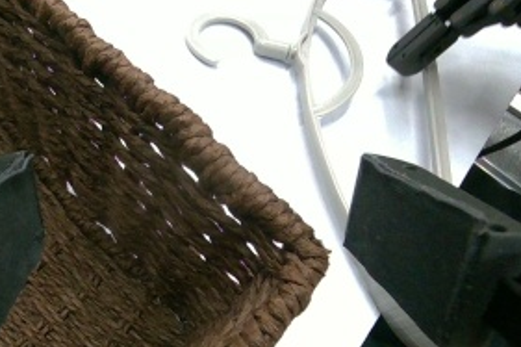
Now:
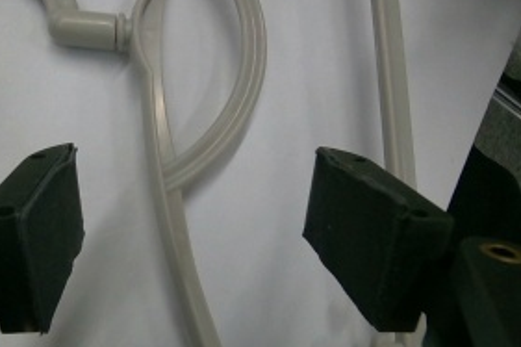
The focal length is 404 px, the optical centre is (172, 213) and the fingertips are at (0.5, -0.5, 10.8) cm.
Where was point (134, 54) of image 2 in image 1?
[296, 61]
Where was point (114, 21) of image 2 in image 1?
[288, 45]
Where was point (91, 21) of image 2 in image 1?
[278, 43]
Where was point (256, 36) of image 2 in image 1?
[358, 62]
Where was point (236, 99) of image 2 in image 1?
[345, 89]
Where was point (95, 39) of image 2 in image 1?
[277, 53]
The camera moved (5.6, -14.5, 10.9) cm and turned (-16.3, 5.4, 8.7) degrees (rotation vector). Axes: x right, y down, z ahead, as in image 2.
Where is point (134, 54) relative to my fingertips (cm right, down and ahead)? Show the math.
Same point in image 1: (296, 61)
Lens distortion: small
Corrected for the turn = (296, 61) rotated by (16.3, -5.4, -8.7) degrees = (236, -102)
Shift in y = -102 - 54 = -156 px
Pixels from centre = -102 - 213 = -315 px
Depth = (focal length × move down - pixels from centre × move ahead) / shift = (404 × (-14.5) - (-315) × 10.9) / (-156) = (-5858 - (-3433.5)) / (-156) = -2424.5 / (-156) = 15.5 cm
Right of the camera = (x - centre x) × depth / focal length = (134 - 172) × 15.5 / 404 = -1.5 cm
Down from the camera = (y - centre y) × depth / focal length = (54 - 213) × 15.5 / 404 = -6.1 cm
From the fingertips = (right, down, depth) - fingertips = (-1.5, -6.1, 15.5) - (0.5, -0.5, 10.8) = (-2.0, -5.6, 4.7) cm
Would closing now pinch that exact spot? no
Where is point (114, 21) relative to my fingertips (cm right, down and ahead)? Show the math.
Same point in image 1: (288, 45)
Lens distortion: small
Corrected for the turn = (288, 45) rotated by (16.3, -5.4, -8.7) degrees = (225, -123)
Shift in y = -123 - 21 = -144 px
Pixels from centre = -123 - 213 = -336 px
Depth = (focal length × move down - pixels from centre × move ahead) / shift = (404 × (-14.5) - (-336) × 10.9) / (-144) = (-5858 - (-3662.4)) / (-144) = -2195.6 / (-144) = 15.2 cm
Right of the camera = (x - centre x) × depth / focal length = (114 - 172) × 15.2 / 404 = -2.2 cm
Down from the camera = (y - centre y) × depth / focal length = (21 - 213) × 15.2 / 404 = -7.2 cm
From the fingertips = (right, down, depth) - fingertips = (-2.2, -7.2, 15.2) - (0.5, -0.5, 10.8) = (-2.7, -6.7, 4.4) cm
Would closing now pinch that exact spot? no
